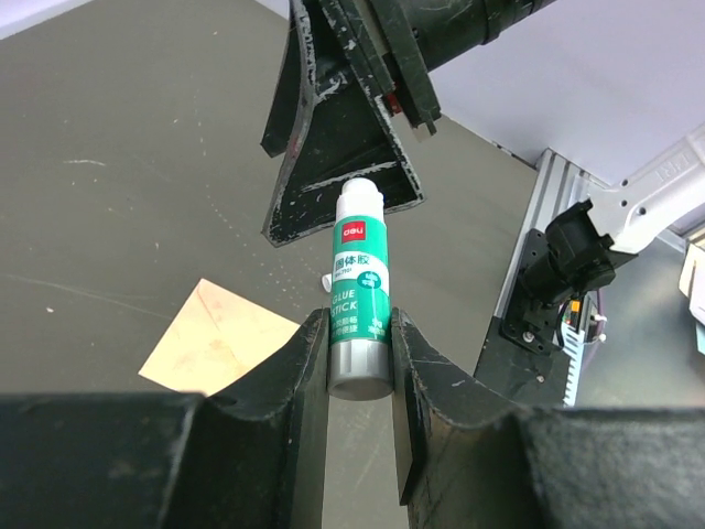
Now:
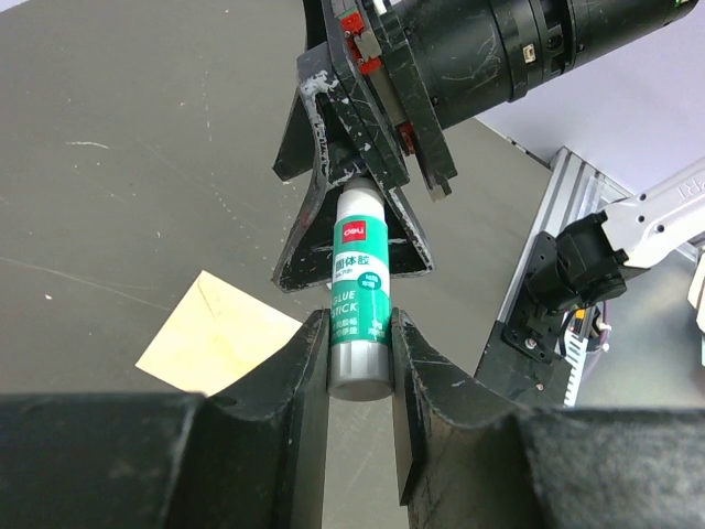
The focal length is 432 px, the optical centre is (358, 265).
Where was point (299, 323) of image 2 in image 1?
[298, 324]
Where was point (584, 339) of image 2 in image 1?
[581, 332]
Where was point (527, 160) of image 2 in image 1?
[513, 162]
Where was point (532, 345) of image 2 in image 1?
[530, 338]
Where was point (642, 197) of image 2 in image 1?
[624, 183]
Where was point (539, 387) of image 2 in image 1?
[539, 379]
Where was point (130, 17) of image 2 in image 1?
[122, 41]
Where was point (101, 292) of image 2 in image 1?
[102, 303]
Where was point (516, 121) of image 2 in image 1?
[500, 124]
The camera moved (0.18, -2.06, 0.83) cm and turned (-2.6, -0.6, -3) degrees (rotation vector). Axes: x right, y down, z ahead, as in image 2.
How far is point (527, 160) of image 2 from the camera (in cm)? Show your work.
In image 1: (513, 162)
Lens distortion: small
Corrected for the turn = (513, 162) rotated by (2.6, 0.6, 3) degrees = (526, 149)
Shift in y = 149 - 160 = -11 px
Pixels from centre = 149 - 265 = -116 px
Depth = (focal length * move down - pixels from centre * move ahead) / shift = (432 * (-2.06) - (-116) * 0.83) / (-11) = (-889.92 - (-96.28)) / (-11) = -793.64 / (-11) = 72.1 cm
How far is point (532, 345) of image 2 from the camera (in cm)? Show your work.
In image 1: (530, 338)
Lens distortion: small
Corrected for the turn = (530, 338) rotated by (2.6, 0.6, 3) degrees = (530, 327)
Shift in y = 327 - 345 = -18 px
Pixels from centre = 327 - 265 = 62 px
Depth = (focal length * move down - pixels from centre * move ahead) / shift = (432 * (-2.06) - 62 * 0.83) / (-18) = (-889.92 - 51.46) / (-18) = -941.38 / (-18) = 52.3 cm
